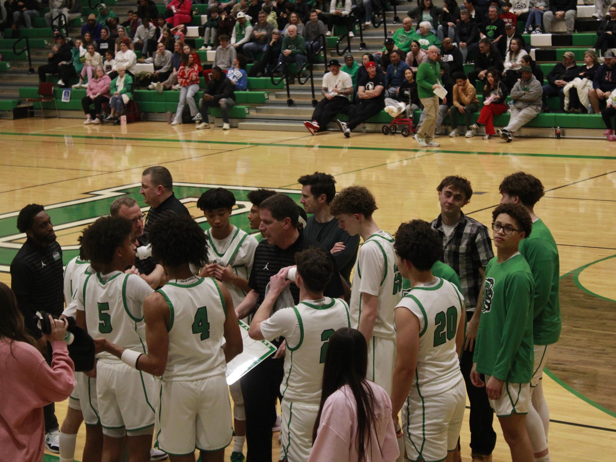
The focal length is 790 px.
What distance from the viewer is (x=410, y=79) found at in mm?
16188

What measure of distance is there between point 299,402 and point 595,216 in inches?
278

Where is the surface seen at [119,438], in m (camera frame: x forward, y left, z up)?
(3.72, 0.89, -0.98)

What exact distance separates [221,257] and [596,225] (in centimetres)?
604

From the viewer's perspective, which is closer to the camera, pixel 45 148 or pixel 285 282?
pixel 285 282

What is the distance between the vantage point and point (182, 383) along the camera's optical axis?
3332 millimetres

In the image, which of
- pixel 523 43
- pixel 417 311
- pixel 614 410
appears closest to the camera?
pixel 417 311

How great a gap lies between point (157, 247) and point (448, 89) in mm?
13771

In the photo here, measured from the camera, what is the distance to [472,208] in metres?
10.0

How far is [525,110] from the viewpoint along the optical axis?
15329 mm

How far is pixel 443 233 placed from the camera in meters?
4.31

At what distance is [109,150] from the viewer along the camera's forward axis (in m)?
16.3

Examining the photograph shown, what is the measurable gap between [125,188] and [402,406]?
30.9ft

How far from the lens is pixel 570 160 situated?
13127 millimetres

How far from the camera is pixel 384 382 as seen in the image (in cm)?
379

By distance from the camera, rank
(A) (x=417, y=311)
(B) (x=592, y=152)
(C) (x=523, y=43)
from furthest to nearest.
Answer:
(C) (x=523, y=43)
(B) (x=592, y=152)
(A) (x=417, y=311)

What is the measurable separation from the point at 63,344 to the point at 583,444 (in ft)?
9.34

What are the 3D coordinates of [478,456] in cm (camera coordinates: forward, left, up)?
(422, -91, -120)

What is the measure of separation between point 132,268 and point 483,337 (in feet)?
5.85

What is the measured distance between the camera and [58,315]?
176 inches

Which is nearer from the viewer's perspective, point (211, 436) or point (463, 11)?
point (211, 436)

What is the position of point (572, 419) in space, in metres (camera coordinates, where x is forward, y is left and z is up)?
(4.67, -1.56, -1.11)
